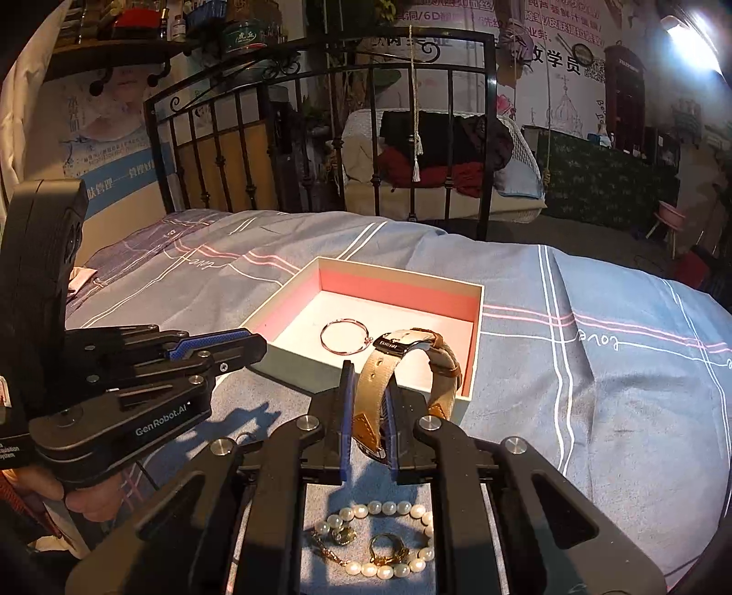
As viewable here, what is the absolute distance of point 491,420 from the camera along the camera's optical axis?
0.20m

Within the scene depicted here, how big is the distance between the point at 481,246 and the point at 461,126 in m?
1.29

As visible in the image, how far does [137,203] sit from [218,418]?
111.0 centimetres

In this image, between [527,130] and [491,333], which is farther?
[527,130]

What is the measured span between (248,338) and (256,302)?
0.611 ft

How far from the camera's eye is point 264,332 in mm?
268

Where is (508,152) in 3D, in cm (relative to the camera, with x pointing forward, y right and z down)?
(130.5, 81.6, -81.4)

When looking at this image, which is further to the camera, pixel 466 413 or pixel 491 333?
pixel 491 333

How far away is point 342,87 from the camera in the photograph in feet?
5.34

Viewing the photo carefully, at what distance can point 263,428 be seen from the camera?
19.7 cm

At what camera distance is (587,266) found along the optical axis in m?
0.37

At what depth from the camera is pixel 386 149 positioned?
1371 millimetres

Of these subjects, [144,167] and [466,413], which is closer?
[466,413]

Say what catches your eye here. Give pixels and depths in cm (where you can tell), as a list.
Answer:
- grey-blue striped bedspread (595,389): 18.1 cm
- white pearl bead bracelet (389,508)
- gold ring (387,547)

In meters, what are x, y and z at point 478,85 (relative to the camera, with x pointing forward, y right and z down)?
(1.778, 0.976, -1.803)

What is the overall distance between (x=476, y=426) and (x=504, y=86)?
2683 millimetres

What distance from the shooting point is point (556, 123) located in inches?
69.17

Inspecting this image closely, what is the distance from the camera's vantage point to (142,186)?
32.33 inches
